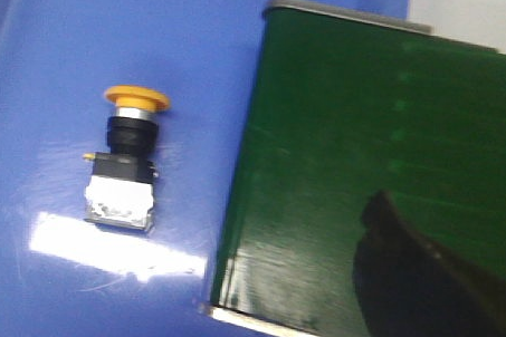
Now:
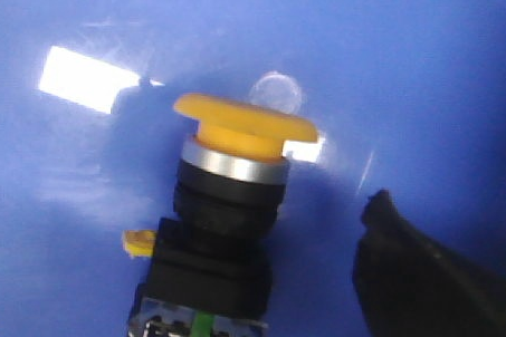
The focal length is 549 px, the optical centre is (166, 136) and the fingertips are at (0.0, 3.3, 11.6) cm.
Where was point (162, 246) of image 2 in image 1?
[99, 155]
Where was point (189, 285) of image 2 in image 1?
[112, 168]
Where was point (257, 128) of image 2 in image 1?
[141, 93]
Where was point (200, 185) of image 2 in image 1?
[116, 123]
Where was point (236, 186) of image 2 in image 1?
[133, 121]
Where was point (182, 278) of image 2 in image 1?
[109, 165]
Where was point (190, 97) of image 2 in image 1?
[113, 87]
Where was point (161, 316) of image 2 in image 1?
[100, 184]
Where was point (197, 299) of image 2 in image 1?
[117, 174]
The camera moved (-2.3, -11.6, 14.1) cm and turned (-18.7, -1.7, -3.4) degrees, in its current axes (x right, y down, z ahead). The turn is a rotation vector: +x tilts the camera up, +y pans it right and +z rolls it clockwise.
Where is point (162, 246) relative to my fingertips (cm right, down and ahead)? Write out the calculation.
Match in image 1: (99, 155)
Lens distortion: small
Corrected for the turn = (99, 155) rotated by (18.7, 1.7, 3.4) degrees = (117, -32)
Disparity in y = -32 - 246 = -278 px
Pixels from centre = -32 - 136 = -168 px
Depth = (focal length * move down - pixels from centre * move ahead) / disparity = (549 * (-11.6) - (-168) * 14.1) / (-278) = (-6368.4 - (-2368.8)) / (-278) = -3999.6 / (-278) = 14.4 cm
Right of the camera = (x - centre x) * depth / focal length = (162 - 166) * 14.4 / 549 = -0.1 cm
Down from the camera = (y - centre y) * depth / focal length = (246 - 136) * 14.4 / 549 = 2.9 cm
Offset = (right, down, depth) - fingertips = (-0.1, 2.9, 14.4) - (0.0, 3.3, 11.6) = (-0.1, -0.4, 2.8) cm
Between the fingers? no
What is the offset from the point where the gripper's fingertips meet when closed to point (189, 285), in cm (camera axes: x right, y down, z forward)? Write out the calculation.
Match in image 1: (112, 168)
Lens distortion: small
Corrected for the turn = (112, 168) rotated by (18.7, 1.7, 3.4) degrees = (131, -18)
Disparity in y = -18 - 285 = -303 px
Pixels from centre = -18 - 136 = -154 px
Depth = (focal length * move down - pixels from centre * move ahead) / disparity = (549 * (-11.6) - (-154) * 14.1) / (-303) = (-6368.4 - (-2171.4)) / (-303) = -4197 / (-303) = 13.9 cm
Right of the camera = (x - centre x) * depth / focal length = (189 - 166) * 13.9 / 549 = 0.6 cm
Down from the camera = (y - centre y) * depth / focal length = (285 - 136) * 13.9 / 549 = 3.8 cm
Offset = (right, down, depth) - fingertips = (0.6, 3.8, 13.9) - (0.0, 3.3, 11.6) = (0.6, 0.5, 2.3) cm
Between the fingers? no
